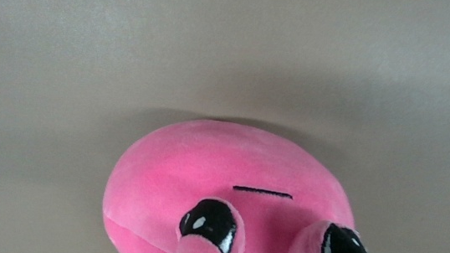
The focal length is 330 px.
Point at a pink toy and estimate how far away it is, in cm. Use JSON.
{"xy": [249, 219], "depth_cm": 19.0}
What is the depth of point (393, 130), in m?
0.305
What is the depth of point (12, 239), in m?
0.322
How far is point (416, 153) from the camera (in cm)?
31.4
